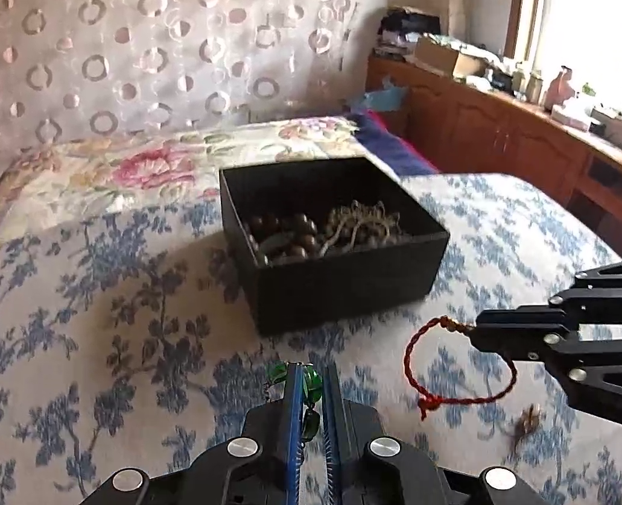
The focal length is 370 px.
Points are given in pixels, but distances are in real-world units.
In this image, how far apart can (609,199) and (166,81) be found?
2120mm

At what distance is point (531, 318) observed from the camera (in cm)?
17.2

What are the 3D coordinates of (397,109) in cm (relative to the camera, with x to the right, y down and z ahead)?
(46.3, -78.1, 187.8)

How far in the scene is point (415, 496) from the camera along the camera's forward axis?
60mm

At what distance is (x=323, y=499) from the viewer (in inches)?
5.68

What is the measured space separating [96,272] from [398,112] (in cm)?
191.2

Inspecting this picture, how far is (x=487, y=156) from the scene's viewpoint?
1.493 metres

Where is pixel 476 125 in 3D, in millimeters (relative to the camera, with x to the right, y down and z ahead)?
(748, -595, 1510)

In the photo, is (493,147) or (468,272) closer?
(468,272)

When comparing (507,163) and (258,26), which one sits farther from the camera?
(258,26)

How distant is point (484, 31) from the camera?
66.92 inches

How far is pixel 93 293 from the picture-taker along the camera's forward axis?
0.792 ft

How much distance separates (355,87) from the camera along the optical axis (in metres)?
2.189

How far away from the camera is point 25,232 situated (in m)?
0.714

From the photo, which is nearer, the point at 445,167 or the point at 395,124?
the point at 445,167

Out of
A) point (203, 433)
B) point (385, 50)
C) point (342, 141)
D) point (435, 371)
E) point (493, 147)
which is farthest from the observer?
point (385, 50)

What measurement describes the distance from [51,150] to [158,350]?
129.8 centimetres

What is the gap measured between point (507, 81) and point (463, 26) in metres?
0.514

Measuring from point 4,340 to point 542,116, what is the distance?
5.395ft

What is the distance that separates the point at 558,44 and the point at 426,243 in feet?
6.788

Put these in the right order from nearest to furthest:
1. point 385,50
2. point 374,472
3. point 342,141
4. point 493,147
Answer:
point 374,472, point 342,141, point 493,147, point 385,50

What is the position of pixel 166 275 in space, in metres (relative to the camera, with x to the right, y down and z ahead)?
(-0.108, 0.016, 0.262)

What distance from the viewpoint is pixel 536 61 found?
1.589 metres
